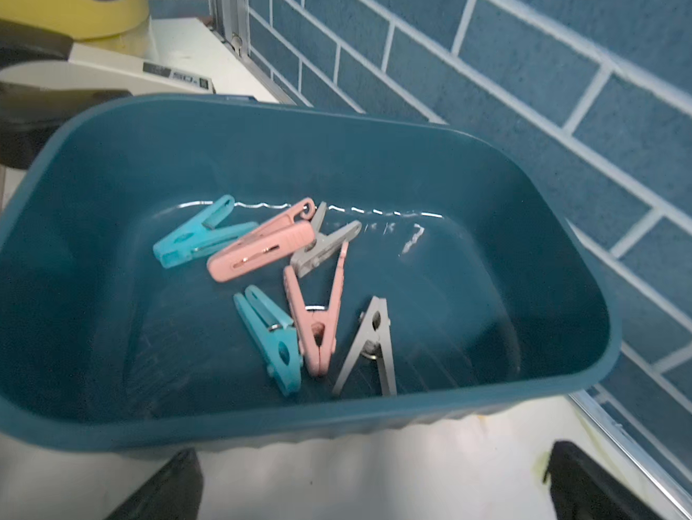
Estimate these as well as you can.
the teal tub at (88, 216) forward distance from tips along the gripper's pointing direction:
8.5 centimeters.
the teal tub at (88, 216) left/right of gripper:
Left.
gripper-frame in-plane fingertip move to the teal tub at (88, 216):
12.5 centimeters left, then 3.3 centimeters up.
